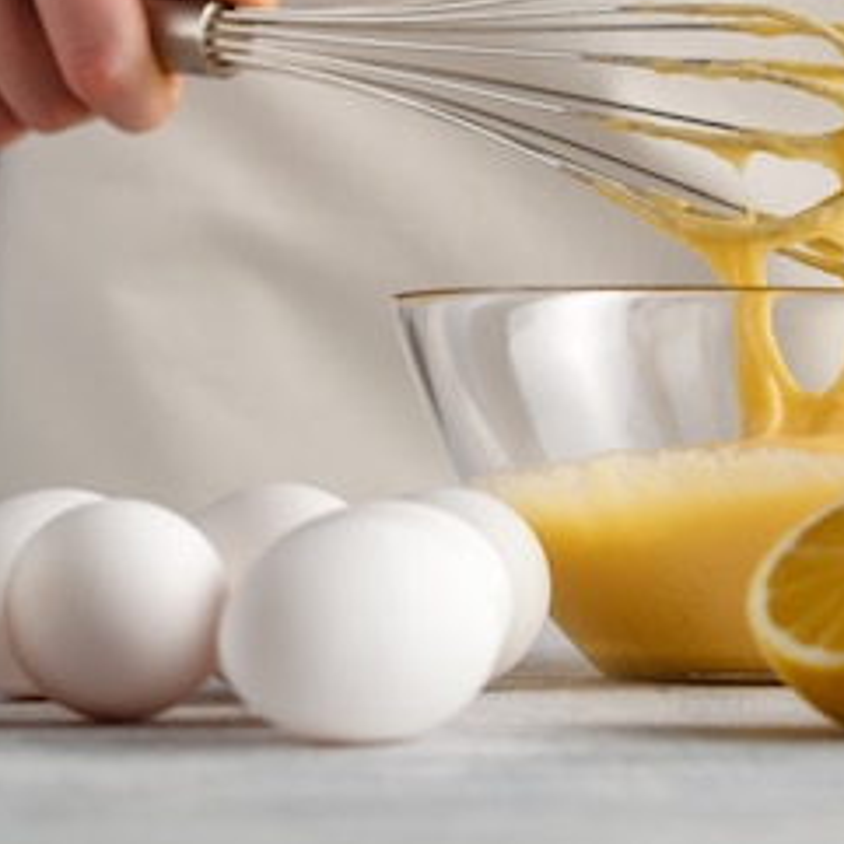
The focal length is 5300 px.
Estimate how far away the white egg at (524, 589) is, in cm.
109.0
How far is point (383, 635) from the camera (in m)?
0.998
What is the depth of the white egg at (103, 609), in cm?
104.1
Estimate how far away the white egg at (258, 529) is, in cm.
111.0
